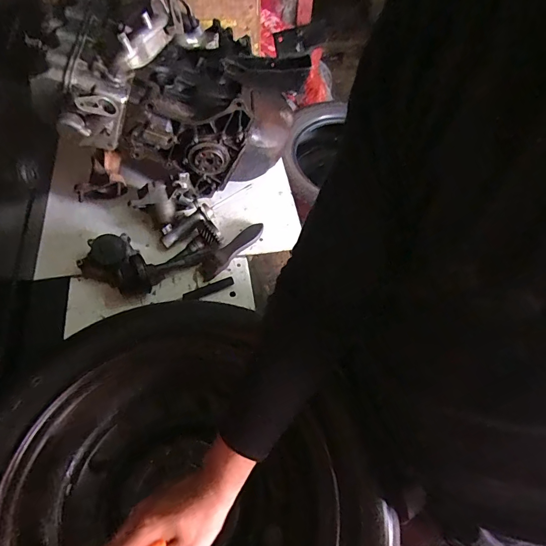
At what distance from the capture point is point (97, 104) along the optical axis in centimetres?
64.3

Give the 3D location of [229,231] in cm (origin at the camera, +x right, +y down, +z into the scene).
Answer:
(-9.7, -9.1, 84.9)

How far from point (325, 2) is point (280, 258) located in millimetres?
627

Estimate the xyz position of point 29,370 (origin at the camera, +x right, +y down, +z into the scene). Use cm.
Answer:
(-31.4, 12.5, 49.1)

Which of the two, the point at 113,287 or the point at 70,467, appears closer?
the point at 70,467

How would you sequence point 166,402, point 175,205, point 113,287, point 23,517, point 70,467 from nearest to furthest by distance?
point 23,517
point 70,467
point 166,402
point 113,287
point 175,205

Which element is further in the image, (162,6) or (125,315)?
(162,6)

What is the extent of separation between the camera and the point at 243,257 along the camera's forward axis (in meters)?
0.821

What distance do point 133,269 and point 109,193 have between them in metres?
0.211

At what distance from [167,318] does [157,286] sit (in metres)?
0.225

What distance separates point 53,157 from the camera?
0.806m

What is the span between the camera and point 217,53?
2.648 feet

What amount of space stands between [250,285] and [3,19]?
0.762 m

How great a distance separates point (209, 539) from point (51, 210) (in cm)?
74.8

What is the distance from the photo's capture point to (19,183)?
2.584 feet

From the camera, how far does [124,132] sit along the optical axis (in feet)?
2.353

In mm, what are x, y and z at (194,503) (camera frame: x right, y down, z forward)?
(-83, 242, 401)

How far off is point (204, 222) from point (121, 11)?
42.0 cm

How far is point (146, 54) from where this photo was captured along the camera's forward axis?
2.193 ft

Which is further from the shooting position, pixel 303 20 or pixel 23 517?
pixel 303 20

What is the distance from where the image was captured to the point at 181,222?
0.827 metres

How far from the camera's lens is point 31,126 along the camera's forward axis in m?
0.733

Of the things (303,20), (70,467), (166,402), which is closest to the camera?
(70,467)
